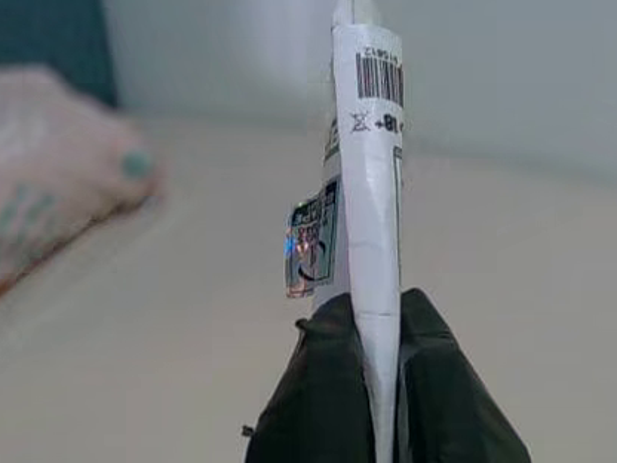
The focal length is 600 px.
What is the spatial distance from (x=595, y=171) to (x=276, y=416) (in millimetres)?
821

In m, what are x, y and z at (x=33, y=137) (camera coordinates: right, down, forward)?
(-0.282, -0.096, 0.615)

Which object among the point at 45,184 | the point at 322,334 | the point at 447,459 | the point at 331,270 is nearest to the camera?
the point at 447,459

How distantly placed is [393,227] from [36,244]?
562mm

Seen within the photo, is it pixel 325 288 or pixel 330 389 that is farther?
pixel 325 288

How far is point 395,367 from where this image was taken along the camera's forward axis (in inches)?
3.38

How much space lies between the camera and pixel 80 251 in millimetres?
630

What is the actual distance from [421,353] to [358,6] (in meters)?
0.091

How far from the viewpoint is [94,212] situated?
0.663 meters

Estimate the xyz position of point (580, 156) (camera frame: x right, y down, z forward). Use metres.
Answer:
(0.360, -0.099, 0.793)

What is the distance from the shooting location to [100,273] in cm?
59.0

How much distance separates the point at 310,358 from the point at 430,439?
0.059 ft

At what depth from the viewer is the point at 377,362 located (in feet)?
0.282

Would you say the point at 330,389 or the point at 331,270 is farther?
the point at 331,270

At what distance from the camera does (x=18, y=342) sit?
50.2cm

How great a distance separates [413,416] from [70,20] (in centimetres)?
103.9

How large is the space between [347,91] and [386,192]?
0.026 meters

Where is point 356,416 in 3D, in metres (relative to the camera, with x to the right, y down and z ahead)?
(0.006, 0.021, 0.069)

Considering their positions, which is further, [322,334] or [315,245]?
[315,245]

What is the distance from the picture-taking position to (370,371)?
3.38 inches

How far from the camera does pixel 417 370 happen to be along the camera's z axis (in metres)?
0.077

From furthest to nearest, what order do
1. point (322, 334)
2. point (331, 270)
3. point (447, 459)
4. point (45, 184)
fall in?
point (45, 184)
point (331, 270)
point (322, 334)
point (447, 459)

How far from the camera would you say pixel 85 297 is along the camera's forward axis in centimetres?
55.5
